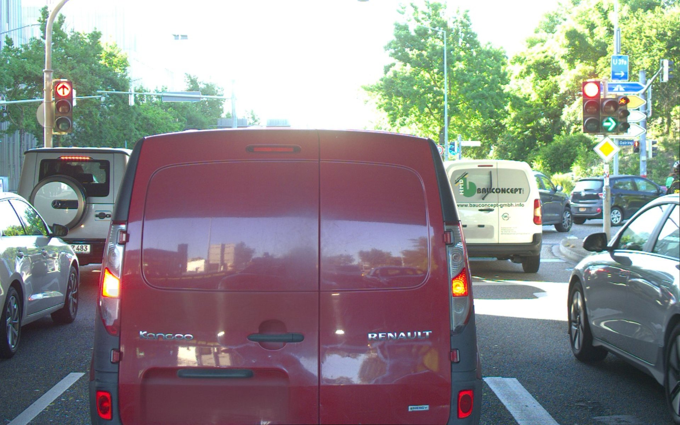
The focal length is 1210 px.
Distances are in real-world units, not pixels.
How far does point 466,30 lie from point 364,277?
70.2m

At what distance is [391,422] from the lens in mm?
5082

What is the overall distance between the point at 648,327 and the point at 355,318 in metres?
3.96

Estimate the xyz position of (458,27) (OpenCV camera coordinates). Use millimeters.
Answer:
(7278, -10827, 73233)

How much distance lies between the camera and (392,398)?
16.7 feet

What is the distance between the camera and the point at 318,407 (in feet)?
16.5

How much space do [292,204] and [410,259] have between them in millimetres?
546

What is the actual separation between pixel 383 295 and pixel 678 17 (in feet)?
221

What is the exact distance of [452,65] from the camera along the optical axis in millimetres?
70490

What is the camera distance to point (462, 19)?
72.9 m

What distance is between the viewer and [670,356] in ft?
25.8

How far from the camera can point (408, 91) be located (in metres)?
73.4

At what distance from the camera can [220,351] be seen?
508 cm

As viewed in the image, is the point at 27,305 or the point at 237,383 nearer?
the point at 237,383

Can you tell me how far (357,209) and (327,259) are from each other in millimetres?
241

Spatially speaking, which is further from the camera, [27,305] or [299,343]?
[27,305]

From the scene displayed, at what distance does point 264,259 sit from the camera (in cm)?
507

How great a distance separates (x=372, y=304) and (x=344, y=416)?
48cm

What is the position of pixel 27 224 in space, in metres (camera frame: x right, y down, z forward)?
(-2.85, 0.15, 11.12)

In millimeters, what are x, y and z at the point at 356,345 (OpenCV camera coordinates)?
(78, 570, 5077)
